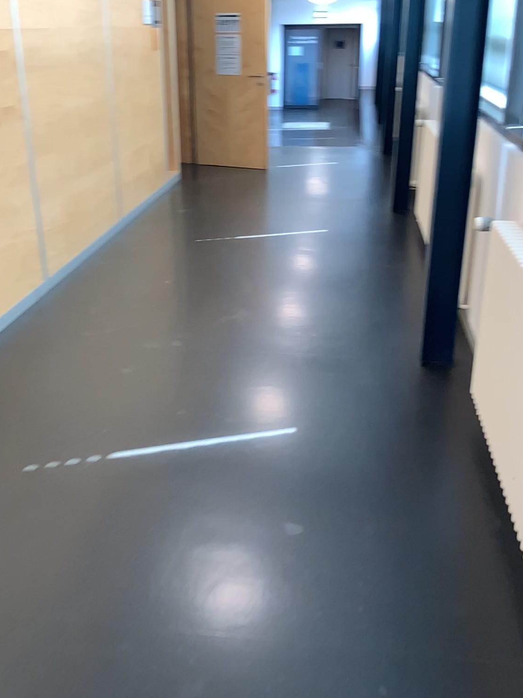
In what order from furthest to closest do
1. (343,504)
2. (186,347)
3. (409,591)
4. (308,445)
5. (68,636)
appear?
1. (186,347)
2. (308,445)
3. (343,504)
4. (409,591)
5. (68,636)

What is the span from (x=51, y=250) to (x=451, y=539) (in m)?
3.34

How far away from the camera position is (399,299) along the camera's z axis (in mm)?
4495

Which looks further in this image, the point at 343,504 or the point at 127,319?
the point at 127,319

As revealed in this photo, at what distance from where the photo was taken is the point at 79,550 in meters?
2.41

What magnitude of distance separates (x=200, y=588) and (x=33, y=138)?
3134mm

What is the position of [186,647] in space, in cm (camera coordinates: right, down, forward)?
(-20, 81, 204)

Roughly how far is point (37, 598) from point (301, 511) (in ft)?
3.00

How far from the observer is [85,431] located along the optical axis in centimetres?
310

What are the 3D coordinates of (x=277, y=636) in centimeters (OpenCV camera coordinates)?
(4, 79, 208)

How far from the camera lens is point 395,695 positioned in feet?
6.25

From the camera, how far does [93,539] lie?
8.06ft

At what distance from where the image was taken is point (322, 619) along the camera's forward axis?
7.03 ft

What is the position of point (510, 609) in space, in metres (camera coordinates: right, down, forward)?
(0.71, 0.74, 2.18)

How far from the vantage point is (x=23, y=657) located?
2.00 meters

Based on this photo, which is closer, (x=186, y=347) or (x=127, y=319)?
(x=186, y=347)

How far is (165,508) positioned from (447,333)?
1747 mm

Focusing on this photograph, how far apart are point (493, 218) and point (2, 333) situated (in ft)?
8.55

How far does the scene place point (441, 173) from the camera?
343cm

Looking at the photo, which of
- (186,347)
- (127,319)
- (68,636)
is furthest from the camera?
(127,319)

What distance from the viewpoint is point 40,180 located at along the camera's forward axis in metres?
4.55

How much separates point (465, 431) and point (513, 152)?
45.1 inches

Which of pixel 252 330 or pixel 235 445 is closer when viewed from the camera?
pixel 235 445
